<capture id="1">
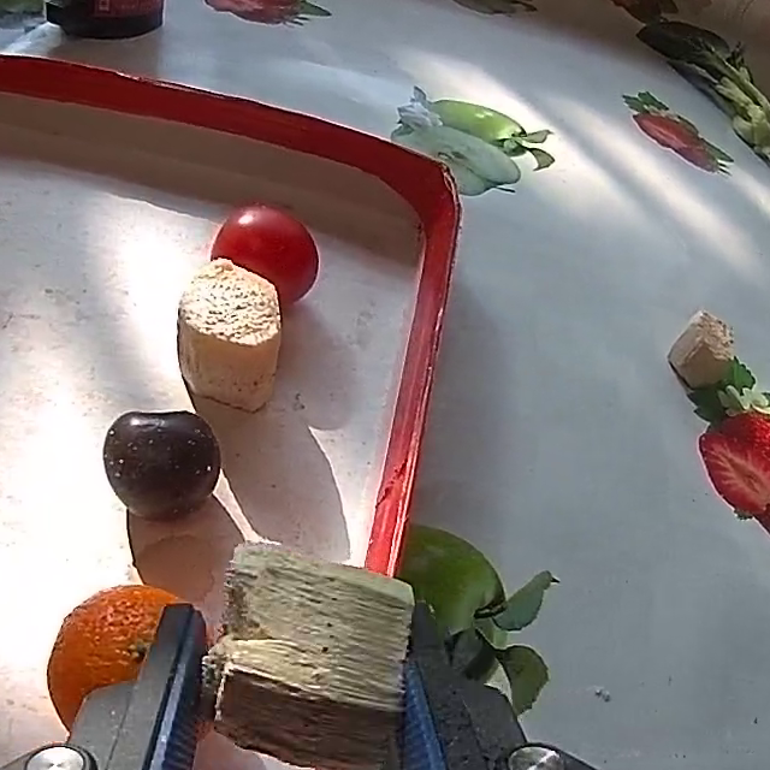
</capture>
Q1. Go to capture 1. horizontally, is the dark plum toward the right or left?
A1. left

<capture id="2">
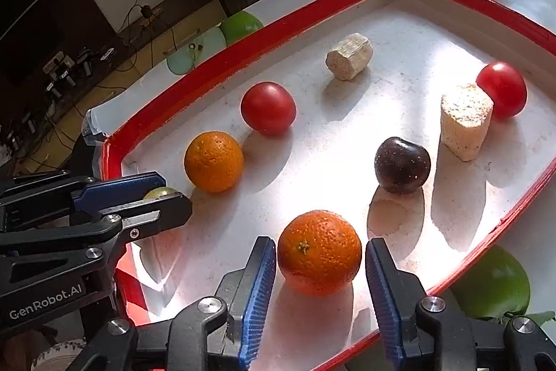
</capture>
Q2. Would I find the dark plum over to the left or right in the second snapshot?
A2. right

